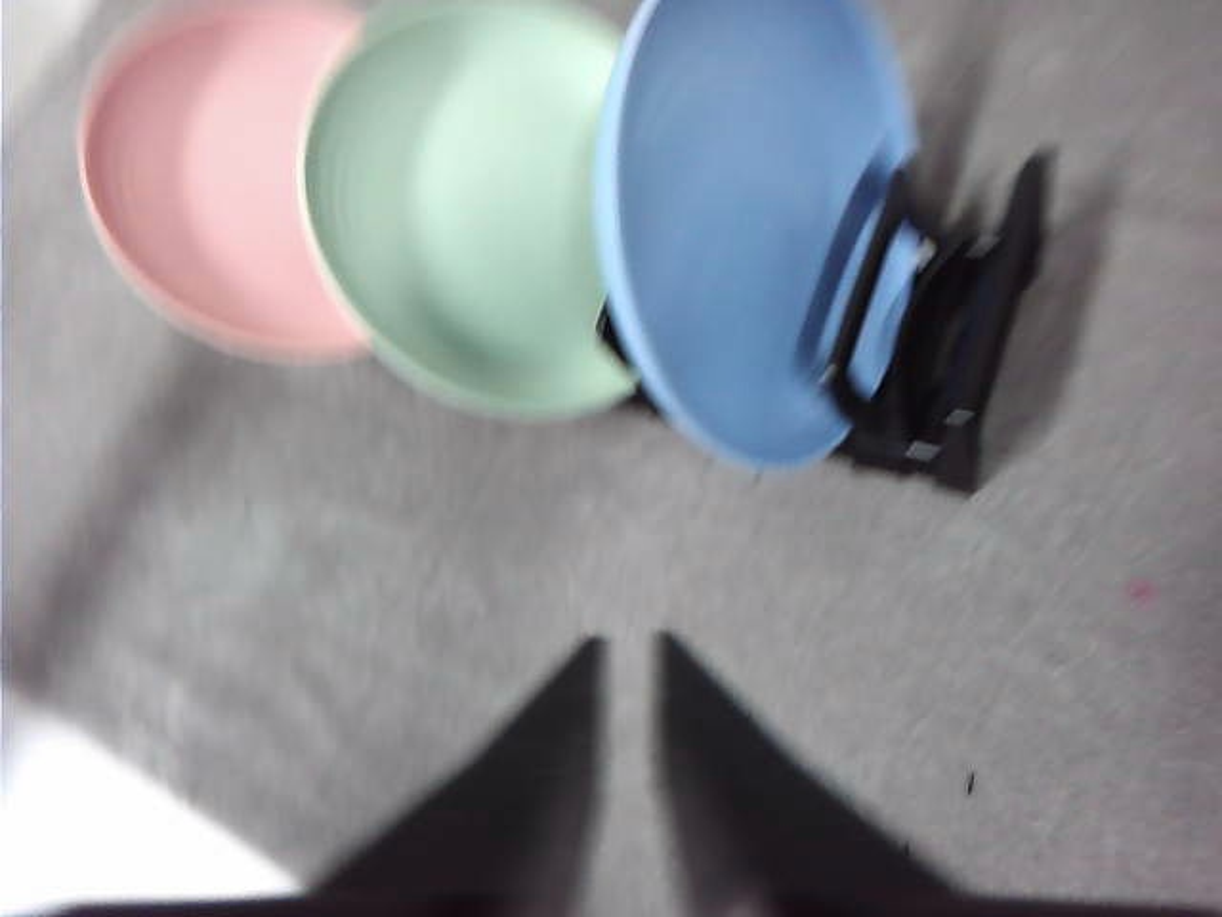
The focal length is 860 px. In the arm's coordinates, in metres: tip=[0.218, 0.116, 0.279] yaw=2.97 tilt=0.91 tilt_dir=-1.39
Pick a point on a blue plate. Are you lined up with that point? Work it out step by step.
Blue plate: at (757, 134)
Where the gripper would land if it went straight down: (882, 809)
Error right in the picture ~ -0.005 m
Error up in the picture ~ 0.244 m
Picture right, in the arm's axes = (cos(yaw), sin(yaw)) = (cos(2.97), sin(2.97)) = (-0.985, 0.171)
Picture up, in the arm's axes = (-sin(yaw), cos(yaw)) = (-0.171, -0.985)
Move = error right * picture right + error up * picture up = -0.005 * (-0.985, 0.171) + 0.244 * (-0.171, -0.985) = (-0.037, -0.241) m
Goal = tip + move = (0.218, 0.116) + (-0.037, -0.241) = (0.181, -0.125) m
Distance to move = sqrt((-0.037)**2 + (-0.241)**2) = 0.244 m
Lined up (within 0.02 m)? 0.244 >= 0.02, so no
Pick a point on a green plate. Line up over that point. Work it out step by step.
Green plate: at (447, 163)
Where the gripper would land if it went straight down: (882, 809)
Error right in the picture ~ -0.151 m
Error up in the picture ~ 0.277 m
Picture right, in the arm's axes = (cos(yaw), sin(yaw)) = (cos(2.97), sin(2.97)) = (-0.985, 0.171)
Picture up, in the arm's axes = (-sin(yaw), cos(yaw)) = (-0.171, -0.985)
Move = error right * picture right + error up * picture up = -0.151 * (-0.985, 0.171) + 0.277 * (-0.171, -0.985) = (0.101, -0.299) m
Goal = tip + move = (0.218, 0.116) + (0.101, -0.299) = (0.319, -0.183) m
Distance to move = sqrt(0.101**2 + (-0.299)**2) = 0.316 m
Lined up already (within 0.02 m)? 0.316 >= 0.02, so no
